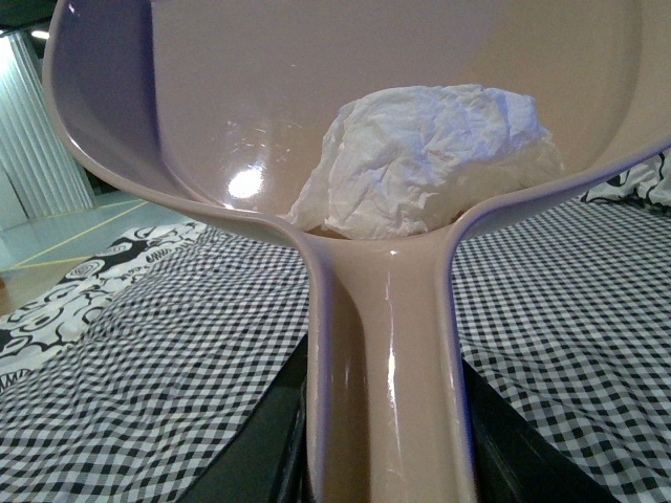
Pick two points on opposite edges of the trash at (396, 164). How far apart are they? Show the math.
Physical size: about 8.0 cm
Edges: (291, 210), (533, 105)
Apparent size = sqrt((533 - 291)^2 + (210 - 105)^2) = 264 px
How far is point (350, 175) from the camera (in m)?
0.119
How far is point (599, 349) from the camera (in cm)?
55.7
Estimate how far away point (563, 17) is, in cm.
16.9
